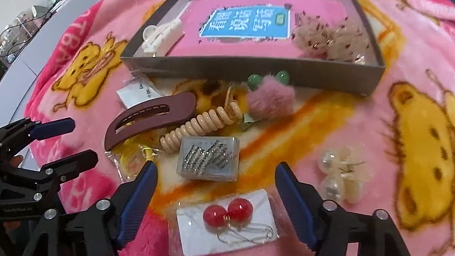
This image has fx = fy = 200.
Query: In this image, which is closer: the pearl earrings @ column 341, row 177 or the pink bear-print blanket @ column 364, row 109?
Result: The pearl earrings, it seems.
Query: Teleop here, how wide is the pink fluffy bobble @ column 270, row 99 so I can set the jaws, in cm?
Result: Just about 4.1 cm.
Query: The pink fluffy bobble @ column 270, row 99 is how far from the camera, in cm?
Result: It's about 15.2 cm away.
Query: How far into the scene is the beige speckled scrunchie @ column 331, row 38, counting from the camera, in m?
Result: Looks like 0.169 m.
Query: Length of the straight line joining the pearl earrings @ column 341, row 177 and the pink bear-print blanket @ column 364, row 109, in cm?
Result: Roughly 8.7 cm.
